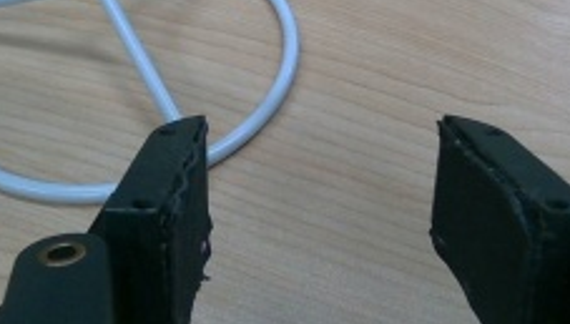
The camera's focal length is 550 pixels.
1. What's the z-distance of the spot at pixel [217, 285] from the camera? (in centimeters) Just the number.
15.1
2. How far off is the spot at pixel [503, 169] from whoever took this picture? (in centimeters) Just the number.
8.2
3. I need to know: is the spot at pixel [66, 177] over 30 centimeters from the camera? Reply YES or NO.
NO
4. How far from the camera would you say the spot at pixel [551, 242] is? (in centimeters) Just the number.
7.1
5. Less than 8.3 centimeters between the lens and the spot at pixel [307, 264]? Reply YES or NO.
NO
